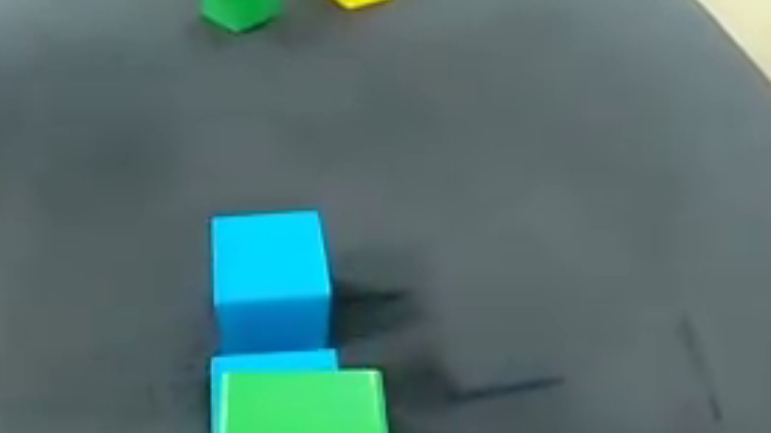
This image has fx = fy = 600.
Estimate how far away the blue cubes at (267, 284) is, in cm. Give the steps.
Actual size ≈ 3.0 cm
Opposite edges: (211, 287), (329, 281)
Apparent size = sqrt((329 - 211)^2 + (287 - 281)^2) = 118 px
Depth = focal length * actual size / apparent size = 600 * 3.0 / 118 = 15.3 cm
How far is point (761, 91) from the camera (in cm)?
28.5
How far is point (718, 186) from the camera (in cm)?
22.6
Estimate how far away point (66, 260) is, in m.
0.189
